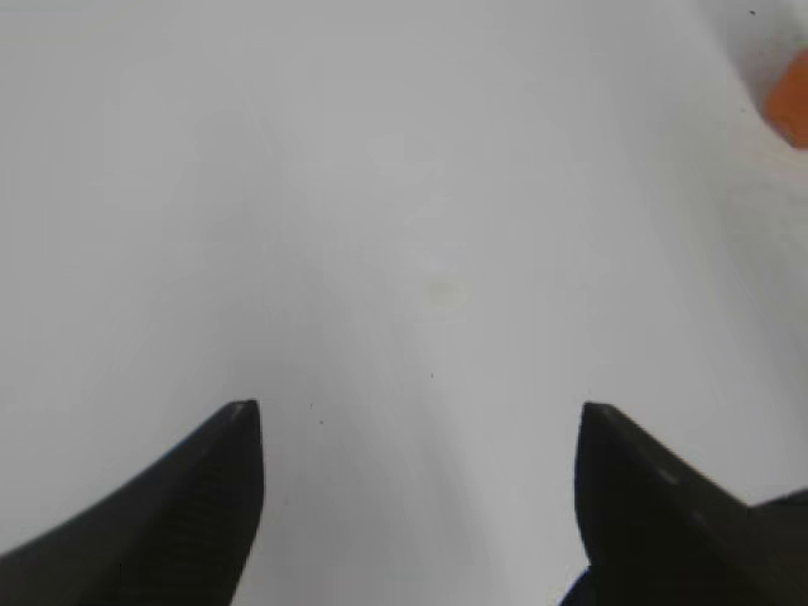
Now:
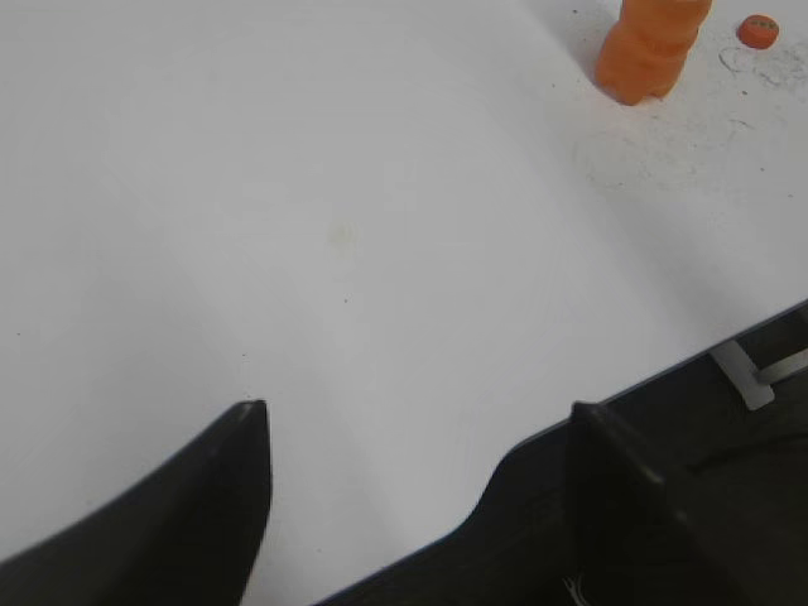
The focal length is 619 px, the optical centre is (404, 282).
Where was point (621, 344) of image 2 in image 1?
[748, 465]
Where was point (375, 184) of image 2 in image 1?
[483, 228]
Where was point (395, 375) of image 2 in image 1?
[483, 467]
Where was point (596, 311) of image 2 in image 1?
[723, 420]
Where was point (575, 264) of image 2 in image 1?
[706, 357]
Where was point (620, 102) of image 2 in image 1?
[792, 145]
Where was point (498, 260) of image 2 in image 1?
[614, 341]
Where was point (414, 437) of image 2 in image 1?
[496, 543]
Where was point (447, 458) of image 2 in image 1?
[530, 574]
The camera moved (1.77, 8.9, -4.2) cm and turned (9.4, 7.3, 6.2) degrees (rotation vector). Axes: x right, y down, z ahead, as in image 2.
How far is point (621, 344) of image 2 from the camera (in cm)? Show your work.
In image 1: (748, 465)
Lens distortion: small
With the camera's turn undone = (748, 465) rotated by (-9.4, -7.3, -6.2) degrees = (690, 531)
Shift in y = 531 - 344 = 187 px
Pixels from centre = 531 - 282 = 249 px
Depth = (focal length · move down - pixels from centre · move ahead) / shift = (619 · 8.9 - 249 · (-4.2)) / 187 = (5509.1 - (-1045.8)) / 187 = 6554.9 / 187 = 35.1 cm
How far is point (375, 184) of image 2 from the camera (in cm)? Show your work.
In image 1: (483, 228)
Lens distortion: small
With the camera's turn undone = (483, 228) rotated by (-9.4, -7.3, -6.2) degrees = (403, 326)
Shift in y = 326 - 184 = 142 px
Pixels from centre = 326 - 282 = 44 px
Depth = (focal length · move down - pixels from centre · move ahead) / shift = (619 · 8.9 - 44 · (-4.2)) / 142 = (5509.1 - (-184.8)) / 142 = 5693.9 / 142 = 40.1 cm
